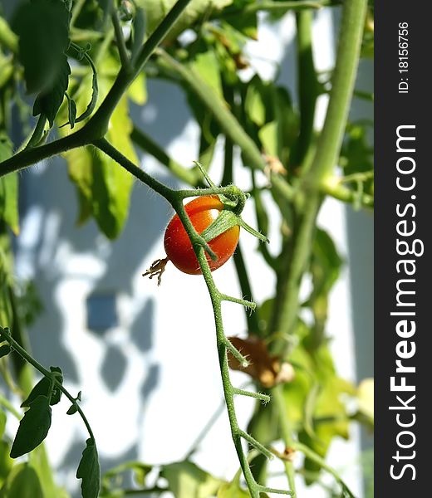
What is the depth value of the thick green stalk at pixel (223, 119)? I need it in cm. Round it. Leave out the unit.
47
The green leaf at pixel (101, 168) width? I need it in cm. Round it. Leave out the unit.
3
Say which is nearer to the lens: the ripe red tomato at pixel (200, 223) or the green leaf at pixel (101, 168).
ripe red tomato
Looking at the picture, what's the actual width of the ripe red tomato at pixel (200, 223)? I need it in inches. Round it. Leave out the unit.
1
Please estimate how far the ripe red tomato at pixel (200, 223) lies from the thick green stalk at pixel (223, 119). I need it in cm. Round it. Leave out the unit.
13
